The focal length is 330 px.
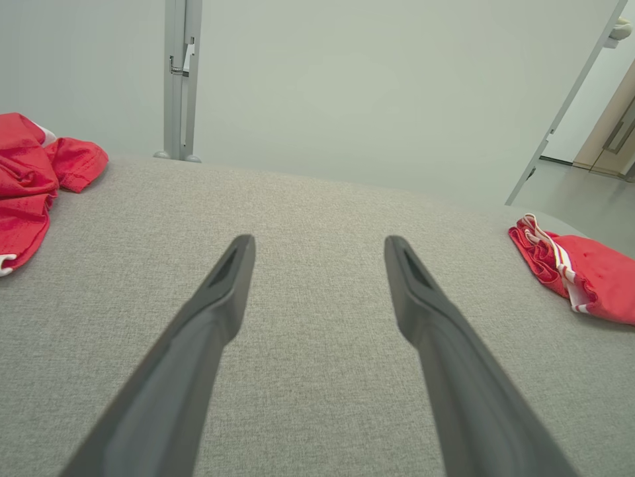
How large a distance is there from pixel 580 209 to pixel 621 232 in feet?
0.960

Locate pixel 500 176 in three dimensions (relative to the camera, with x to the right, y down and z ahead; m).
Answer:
(0.522, -0.177, 0.914)

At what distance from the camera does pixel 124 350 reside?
19.5cm

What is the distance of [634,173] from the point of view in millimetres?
3045

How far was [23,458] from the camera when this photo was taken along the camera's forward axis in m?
0.148

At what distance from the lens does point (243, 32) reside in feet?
2.047

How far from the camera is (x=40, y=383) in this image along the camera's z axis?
0.172 metres

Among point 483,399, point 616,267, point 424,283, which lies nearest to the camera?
point 483,399

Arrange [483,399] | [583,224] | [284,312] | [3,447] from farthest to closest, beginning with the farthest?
[583,224]
[284,312]
[3,447]
[483,399]

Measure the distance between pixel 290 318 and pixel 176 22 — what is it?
0.638 m

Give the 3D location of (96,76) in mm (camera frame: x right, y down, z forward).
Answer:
(-441, -323, 607)

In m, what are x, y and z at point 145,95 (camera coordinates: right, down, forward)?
(-0.355, -0.297, 0.643)

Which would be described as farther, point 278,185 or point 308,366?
point 278,185

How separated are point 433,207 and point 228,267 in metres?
0.453

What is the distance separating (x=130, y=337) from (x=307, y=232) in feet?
0.612

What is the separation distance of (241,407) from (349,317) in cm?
10.4

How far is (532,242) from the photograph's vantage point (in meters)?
0.432

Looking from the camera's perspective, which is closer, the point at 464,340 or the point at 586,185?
the point at 464,340

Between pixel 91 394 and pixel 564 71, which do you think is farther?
pixel 564 71

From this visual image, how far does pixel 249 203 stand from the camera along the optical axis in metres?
0.363

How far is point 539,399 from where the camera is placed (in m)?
0.252

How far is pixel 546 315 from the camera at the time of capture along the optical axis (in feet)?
1.072

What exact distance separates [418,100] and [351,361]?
2.317 feet
